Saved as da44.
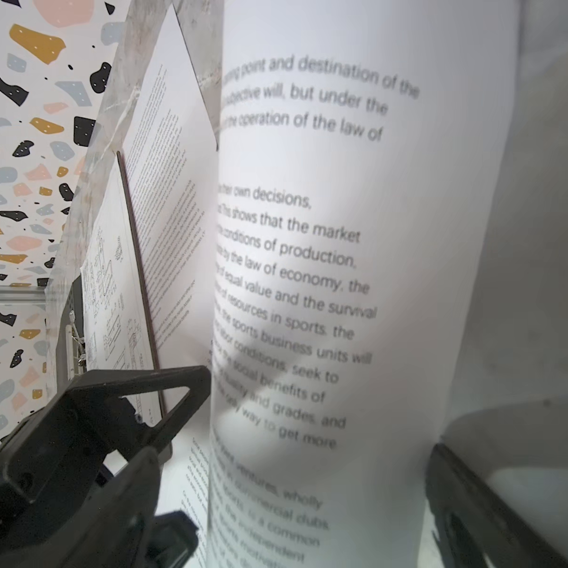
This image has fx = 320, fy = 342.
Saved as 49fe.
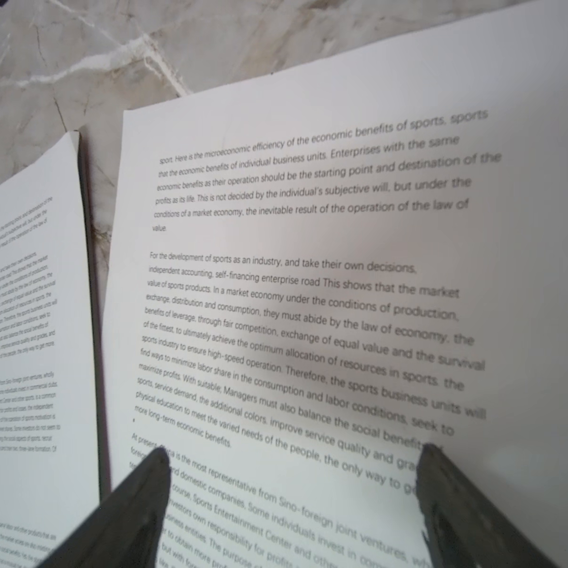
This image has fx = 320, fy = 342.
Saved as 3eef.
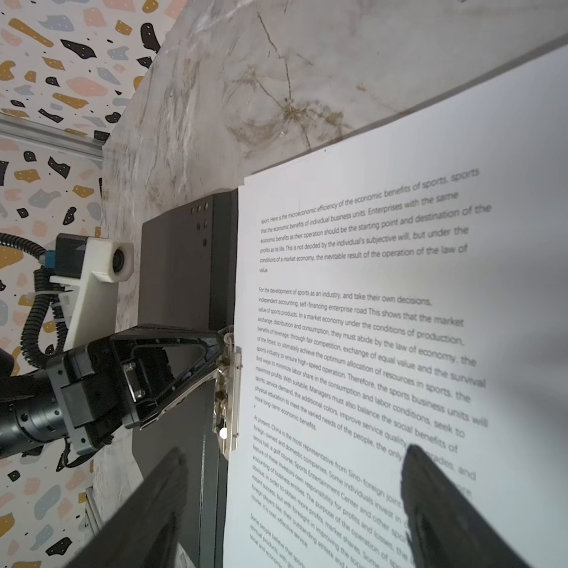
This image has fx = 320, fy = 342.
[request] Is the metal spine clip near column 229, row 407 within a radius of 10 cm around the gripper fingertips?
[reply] No
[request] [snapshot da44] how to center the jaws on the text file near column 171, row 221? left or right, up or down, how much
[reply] 9.3 cm left and 1.5 cm up to line up with the text file near column 171, row 221.
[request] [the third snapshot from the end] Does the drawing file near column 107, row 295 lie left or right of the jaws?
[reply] left
